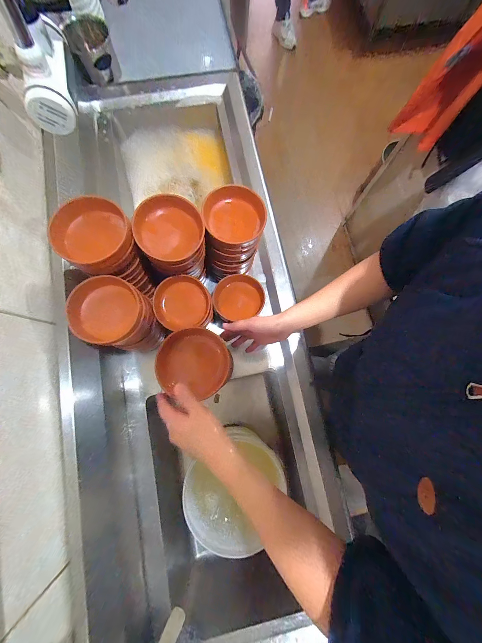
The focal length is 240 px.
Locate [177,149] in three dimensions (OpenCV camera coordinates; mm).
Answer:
(-225, -611, 852)

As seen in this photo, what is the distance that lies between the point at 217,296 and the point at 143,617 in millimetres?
647

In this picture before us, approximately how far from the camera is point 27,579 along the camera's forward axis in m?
0.325

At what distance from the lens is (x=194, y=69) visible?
2.732ft

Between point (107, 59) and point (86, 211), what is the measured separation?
698 millimetres

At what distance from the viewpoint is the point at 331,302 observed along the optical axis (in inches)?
15.84

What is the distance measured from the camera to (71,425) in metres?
0.444

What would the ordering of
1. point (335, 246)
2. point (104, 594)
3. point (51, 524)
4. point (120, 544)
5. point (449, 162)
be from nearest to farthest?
point (51, 524), point (104, 594), point (120, 544), point (449, 162), point (335, 246)

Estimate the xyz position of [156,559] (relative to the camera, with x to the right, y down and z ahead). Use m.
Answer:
(-0.186, 0.522, 0.526)

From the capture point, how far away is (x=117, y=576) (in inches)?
18.23

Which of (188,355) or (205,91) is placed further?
(205,91)

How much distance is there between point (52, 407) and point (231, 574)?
0.548m

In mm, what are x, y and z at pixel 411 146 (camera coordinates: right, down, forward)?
(705, -724, 995)

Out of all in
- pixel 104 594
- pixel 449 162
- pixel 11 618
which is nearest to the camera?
pixel 11 618

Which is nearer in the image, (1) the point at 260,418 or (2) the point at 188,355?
(2) the point at 188,355

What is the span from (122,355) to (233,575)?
0.573m

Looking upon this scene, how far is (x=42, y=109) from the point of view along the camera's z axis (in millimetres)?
372

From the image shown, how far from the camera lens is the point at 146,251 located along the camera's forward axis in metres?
0.395

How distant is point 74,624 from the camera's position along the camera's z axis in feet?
1.202

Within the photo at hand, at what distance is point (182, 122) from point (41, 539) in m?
1.110

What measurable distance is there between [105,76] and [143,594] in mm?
1363

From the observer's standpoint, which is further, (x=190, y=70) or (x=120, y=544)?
(x=190, y=70)

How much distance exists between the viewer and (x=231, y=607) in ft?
1.711
